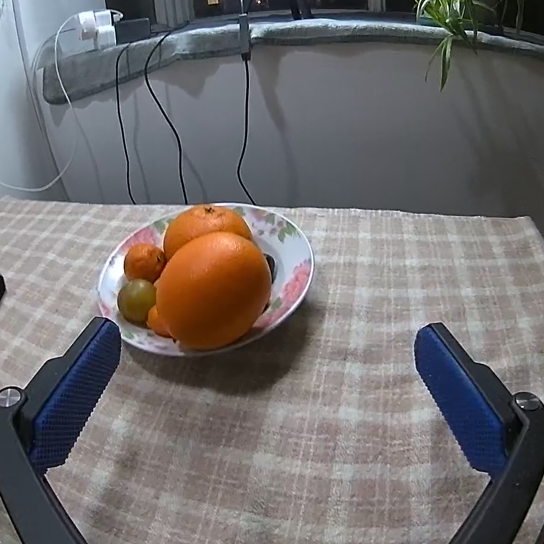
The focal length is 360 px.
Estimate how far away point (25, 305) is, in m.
0.30
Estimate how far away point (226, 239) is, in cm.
21.5
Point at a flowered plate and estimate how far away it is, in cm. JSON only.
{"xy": [280, 239], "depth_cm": 31.8}
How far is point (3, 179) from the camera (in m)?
0.54
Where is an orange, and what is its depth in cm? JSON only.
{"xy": [212, 289], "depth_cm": 19.7}
